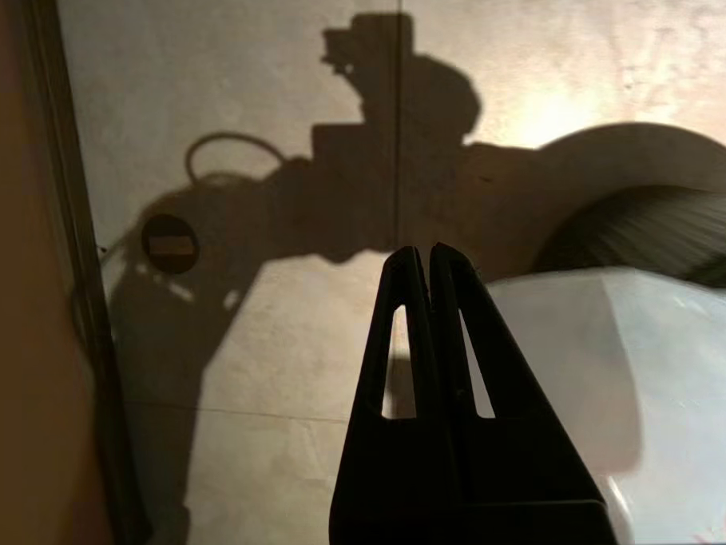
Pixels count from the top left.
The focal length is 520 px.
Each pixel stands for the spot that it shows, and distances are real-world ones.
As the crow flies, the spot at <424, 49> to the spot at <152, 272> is 33.7 centimetres.
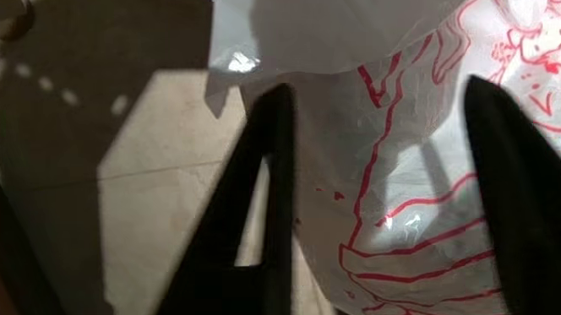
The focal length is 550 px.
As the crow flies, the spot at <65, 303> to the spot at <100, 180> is 17.8 centimetres.
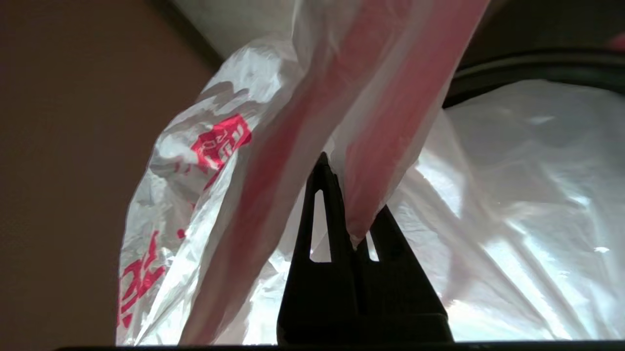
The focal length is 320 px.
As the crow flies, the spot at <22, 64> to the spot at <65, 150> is 15.3 centimetres.
